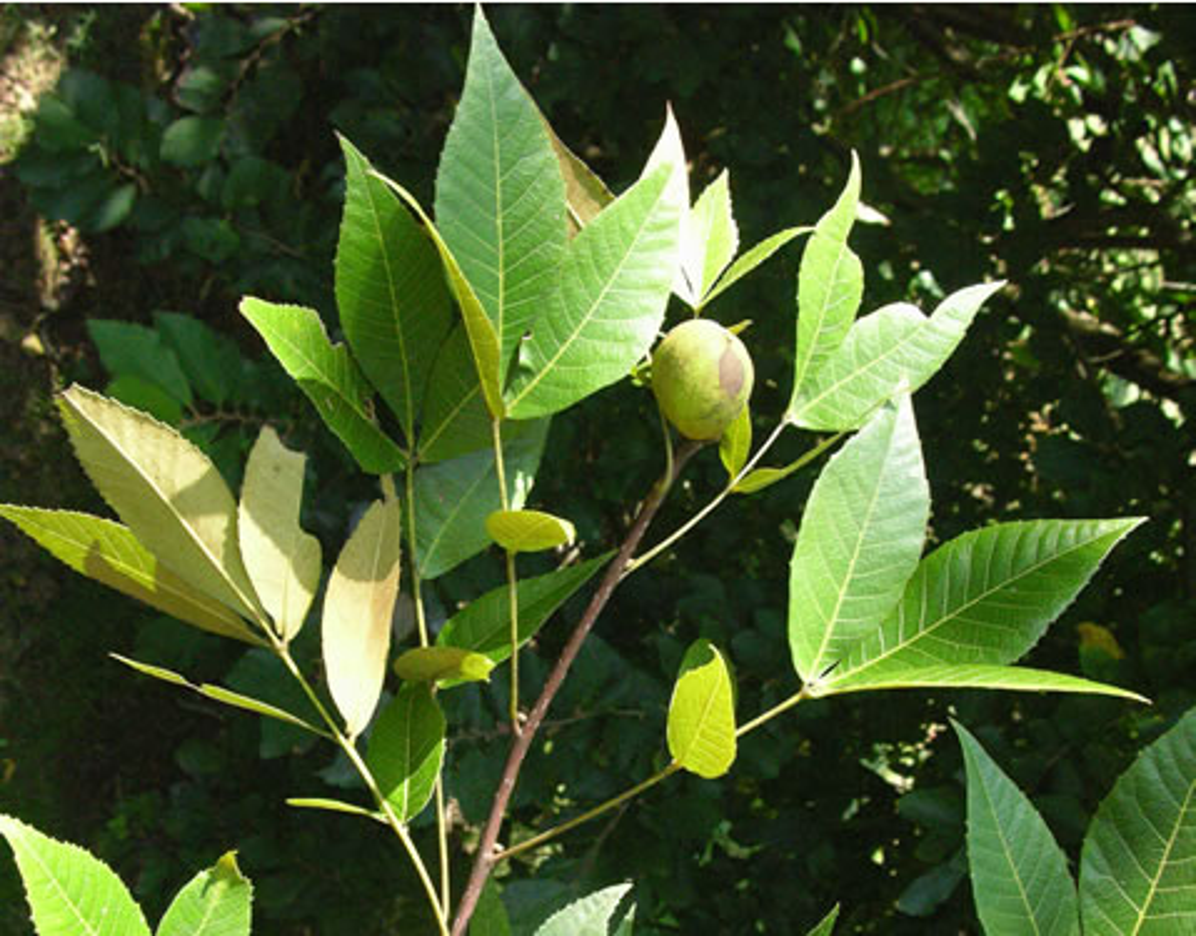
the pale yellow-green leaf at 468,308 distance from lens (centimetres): 55
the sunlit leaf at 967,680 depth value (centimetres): 56
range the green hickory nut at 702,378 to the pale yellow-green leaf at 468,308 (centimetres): 8
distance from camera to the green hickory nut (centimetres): 58
